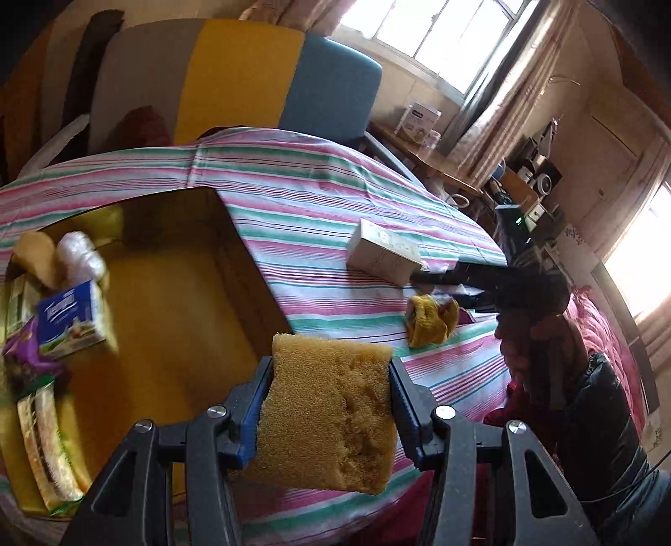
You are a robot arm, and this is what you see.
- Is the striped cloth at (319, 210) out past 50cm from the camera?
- Nope
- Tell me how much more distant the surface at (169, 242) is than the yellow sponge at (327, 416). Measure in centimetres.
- 16.0cm
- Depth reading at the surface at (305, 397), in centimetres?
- 9.4cm
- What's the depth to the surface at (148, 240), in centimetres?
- 24.1cm
